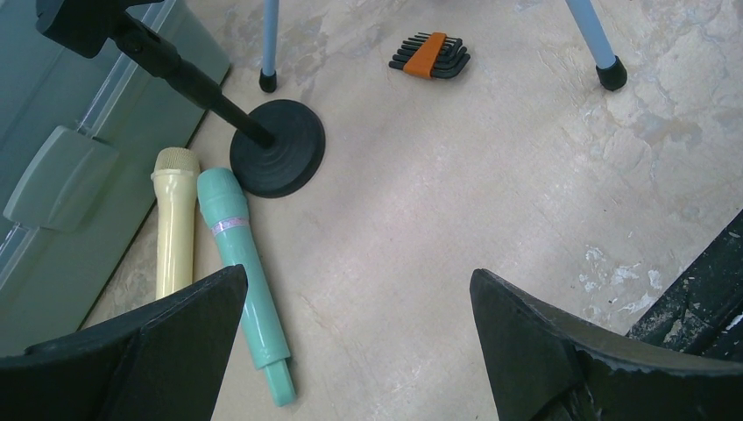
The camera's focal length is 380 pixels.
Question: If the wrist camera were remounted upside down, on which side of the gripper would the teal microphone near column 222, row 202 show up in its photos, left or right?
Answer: right

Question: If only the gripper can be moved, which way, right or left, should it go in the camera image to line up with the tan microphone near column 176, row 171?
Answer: left

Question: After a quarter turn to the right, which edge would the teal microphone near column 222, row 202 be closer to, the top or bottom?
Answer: top

